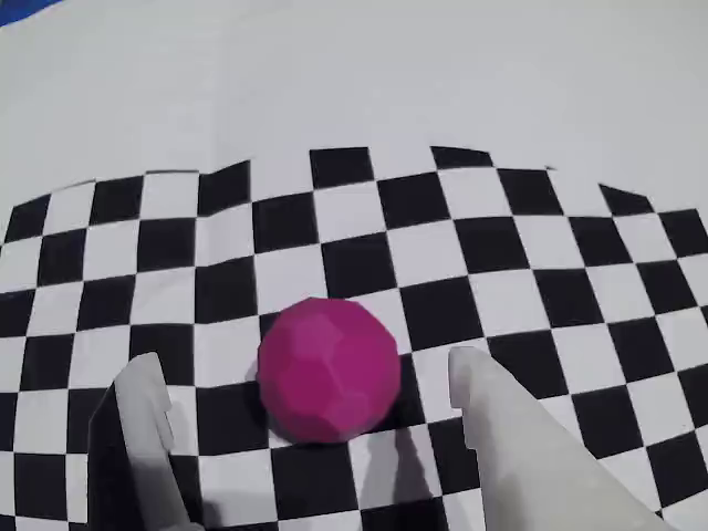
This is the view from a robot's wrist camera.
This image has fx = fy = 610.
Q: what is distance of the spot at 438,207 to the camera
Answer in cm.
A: The spot at 438,207 sits about 18.6 centimetres away.
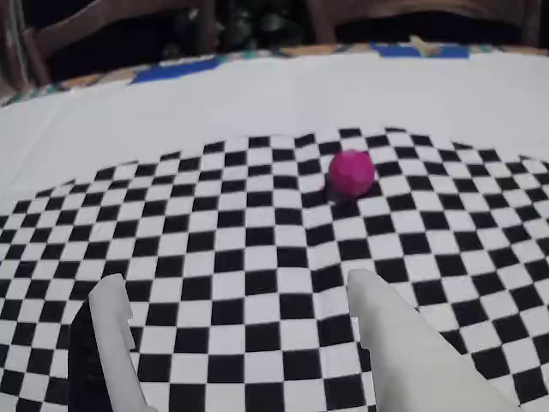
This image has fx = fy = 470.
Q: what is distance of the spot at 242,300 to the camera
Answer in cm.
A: The spot at 242,300 sits about 26.8 centimetres away.
